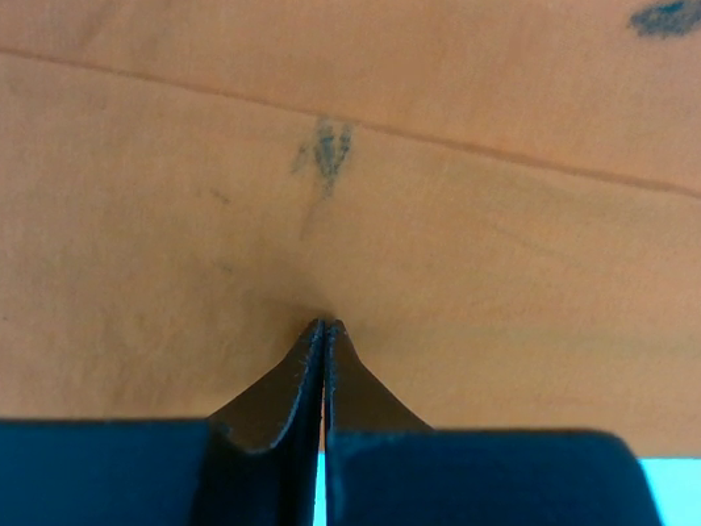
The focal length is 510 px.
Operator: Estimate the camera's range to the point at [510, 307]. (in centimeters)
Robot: 15.8 cm
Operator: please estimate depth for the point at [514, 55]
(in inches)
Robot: 4.9 in
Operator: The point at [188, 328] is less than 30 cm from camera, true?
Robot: yes
